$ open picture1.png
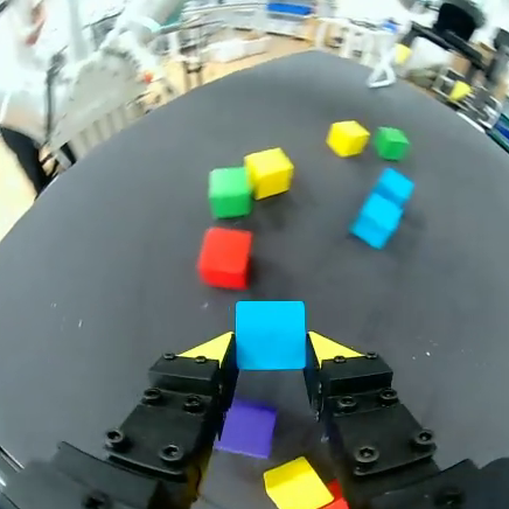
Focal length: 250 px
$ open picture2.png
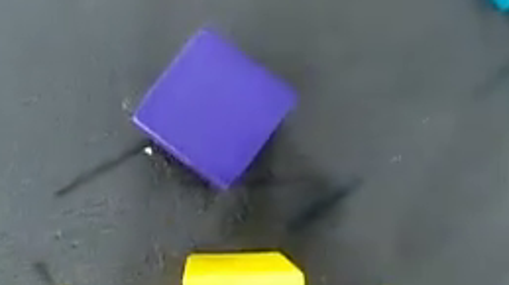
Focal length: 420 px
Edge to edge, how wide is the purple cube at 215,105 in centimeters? 3.0
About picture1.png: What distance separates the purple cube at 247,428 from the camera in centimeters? 10.3
